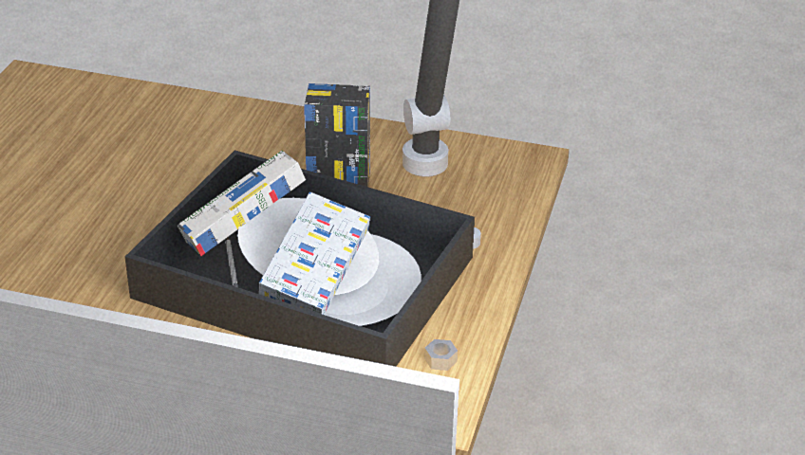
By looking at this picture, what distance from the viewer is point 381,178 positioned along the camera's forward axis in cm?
225.5

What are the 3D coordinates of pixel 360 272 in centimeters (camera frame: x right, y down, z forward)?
(-6.0, 6.4, 202.5)

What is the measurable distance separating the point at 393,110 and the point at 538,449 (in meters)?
1.26

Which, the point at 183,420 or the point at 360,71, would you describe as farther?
the point at 360,71

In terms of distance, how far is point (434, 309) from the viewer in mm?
1984

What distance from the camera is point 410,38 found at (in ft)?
13.13

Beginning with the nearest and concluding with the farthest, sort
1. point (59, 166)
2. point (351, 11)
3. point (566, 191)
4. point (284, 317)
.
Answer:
point (284, 317)
point (59, 166)
point (566, 191)
point (351, 11)

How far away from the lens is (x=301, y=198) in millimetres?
2102

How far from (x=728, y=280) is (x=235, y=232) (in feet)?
4.61

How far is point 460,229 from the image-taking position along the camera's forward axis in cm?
202.1

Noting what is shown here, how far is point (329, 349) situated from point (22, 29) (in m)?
2.45

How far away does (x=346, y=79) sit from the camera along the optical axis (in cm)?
381.4

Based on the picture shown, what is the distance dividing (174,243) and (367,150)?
1.094 ft

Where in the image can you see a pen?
(231,263)

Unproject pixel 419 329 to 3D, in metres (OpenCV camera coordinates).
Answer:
(0.023, 0.140, 1.944)

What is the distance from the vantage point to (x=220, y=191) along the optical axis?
215.4 centimetres

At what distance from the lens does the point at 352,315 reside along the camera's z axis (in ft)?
6.46

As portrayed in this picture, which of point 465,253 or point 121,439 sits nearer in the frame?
point 121,439
